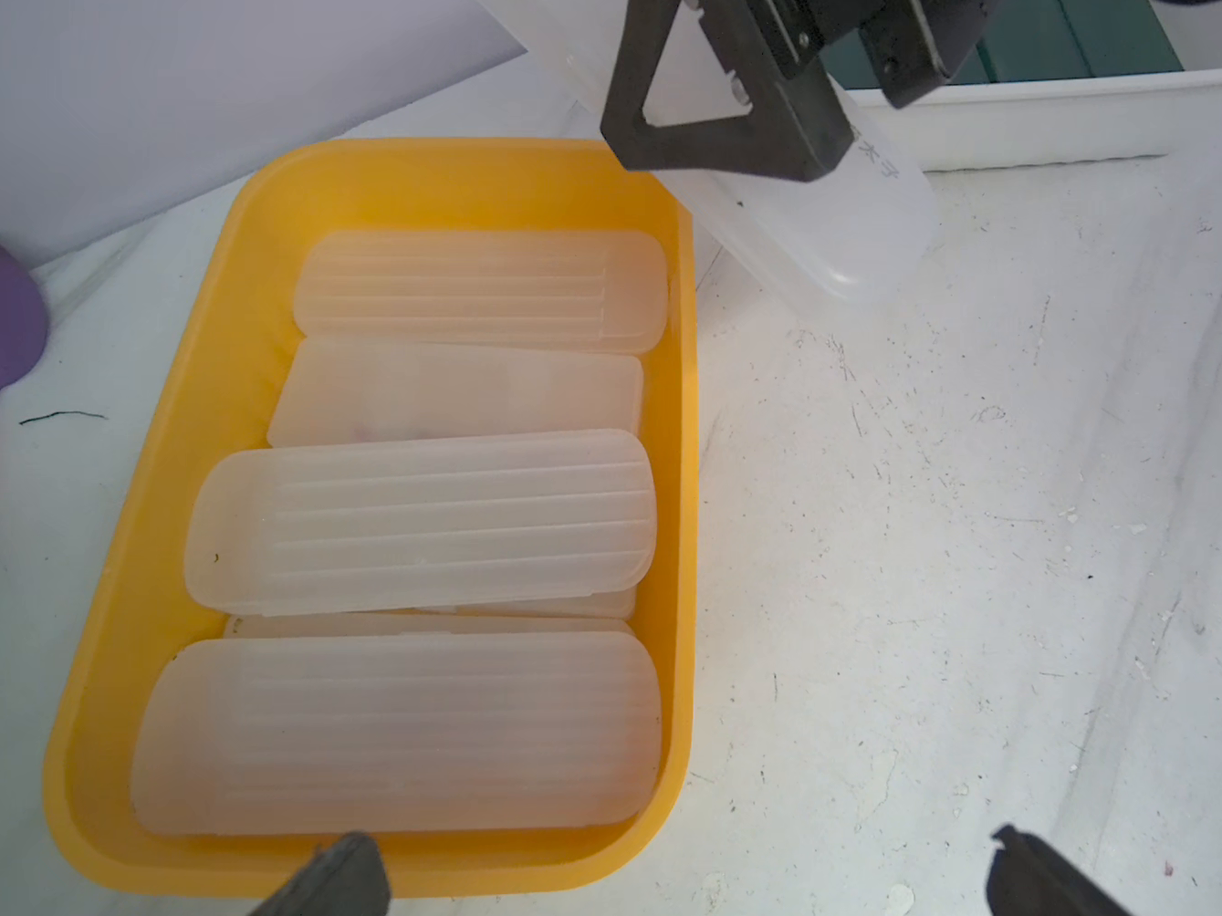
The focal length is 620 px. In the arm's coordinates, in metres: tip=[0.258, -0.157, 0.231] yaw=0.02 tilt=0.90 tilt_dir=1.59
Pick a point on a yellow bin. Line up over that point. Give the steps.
Yellow bin: pixel (441, 181)
Spot straight below the gripper: (698, 837)
Offset right in the picture ≈ -0.151 m
Offset up in the picture ≈ 0.332 m
Picture right, in the arm's axes = (cos(yaw), sin(yaw)) = (cos(0.02), sin(0.02)) = (1.000, 0.020)
Picture up, in the arm's axes = (-sin(yaw), cos(yaw)) = (-0.020, 1.000)
Move = offset right * picture right + offset up * picture up = -0.151 * (1.000, 0.020) + 0.332 * (-0.020, 1.000) = (-0.158, 0.329) m
New position = tip + move = (0.258, -0.157) + (-0.158, 0.329) = (0.100, 0.172) m
Distance to move = sqrt((-0.158)^2 + 0.329^2) = 0.365 m
Lined up to begin with (within 0.02 m)? 0.365 >= 0.02, so no
